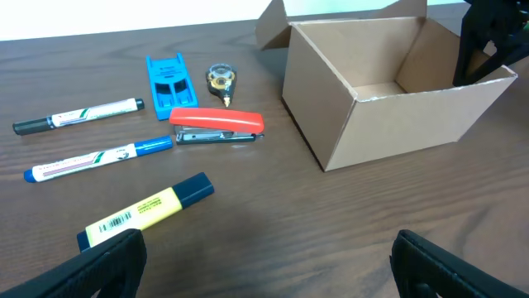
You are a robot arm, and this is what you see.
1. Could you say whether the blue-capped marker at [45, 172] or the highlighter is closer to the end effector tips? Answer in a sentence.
Between the blue-capped marker at [45, 172] and the highlighter, my fingertips are closest to the highlighter.
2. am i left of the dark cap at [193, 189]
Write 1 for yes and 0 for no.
0
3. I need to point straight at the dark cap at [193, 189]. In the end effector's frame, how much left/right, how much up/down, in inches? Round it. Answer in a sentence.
To center the dark cap at [193, 189] on the tool axis, the gripper moves 3 inches to the left and 3 inches down.
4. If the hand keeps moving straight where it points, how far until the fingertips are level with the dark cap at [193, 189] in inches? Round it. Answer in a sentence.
The fingertips would draw even with the dark cap at [193, 189] after a forward move of 5 inches.
